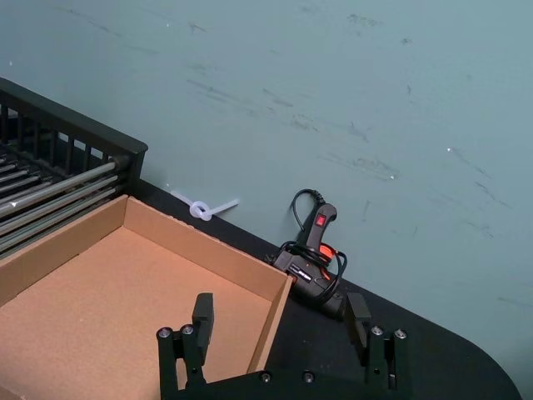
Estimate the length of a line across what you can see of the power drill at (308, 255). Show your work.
True span ≈ 13.3 cm
Endpoints: (306, 302), (313, 190)
Span in the image = √((313 - 306)² + (302 - 190)²) = 112 px
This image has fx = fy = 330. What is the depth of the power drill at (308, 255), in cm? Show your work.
Distance from the camera = focal length × true span / span in the image = 330 × 13.3 / 112 = 39.2 cm
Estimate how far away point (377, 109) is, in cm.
34.9
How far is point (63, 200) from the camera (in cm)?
27.7
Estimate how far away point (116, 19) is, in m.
0.411
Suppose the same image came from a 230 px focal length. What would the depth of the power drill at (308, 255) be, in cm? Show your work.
Distance from the camera = focal length × true span / span in the image = 230 × 13.3 / 112 = 27.3 cm
